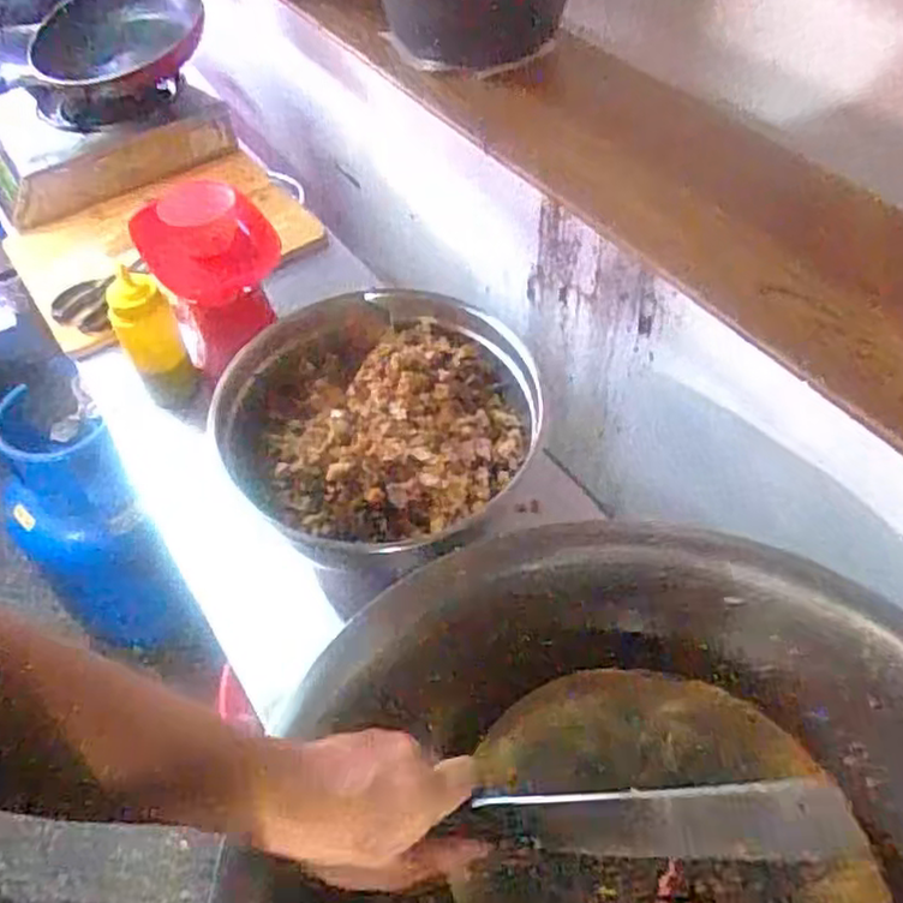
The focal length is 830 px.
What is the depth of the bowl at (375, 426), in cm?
82.4
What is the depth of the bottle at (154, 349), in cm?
98.7
